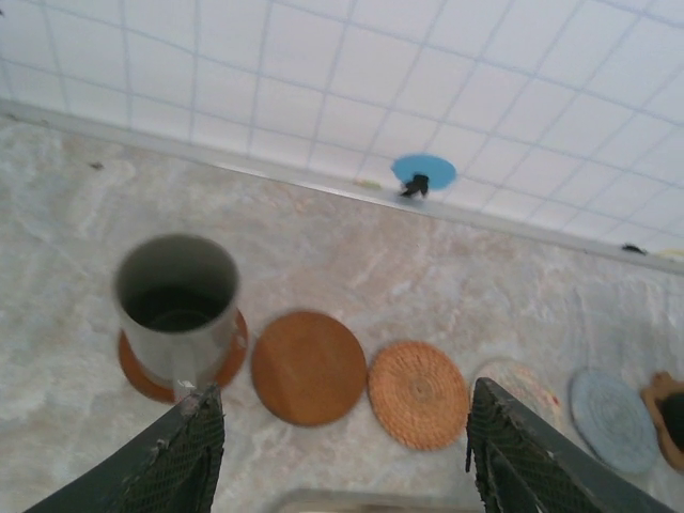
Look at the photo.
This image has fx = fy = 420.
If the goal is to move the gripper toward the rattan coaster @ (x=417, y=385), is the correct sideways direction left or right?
right
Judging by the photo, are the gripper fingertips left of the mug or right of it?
right
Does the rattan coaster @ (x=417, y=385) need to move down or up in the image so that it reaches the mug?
up
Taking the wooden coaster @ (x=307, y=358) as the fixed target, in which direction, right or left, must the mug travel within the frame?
right
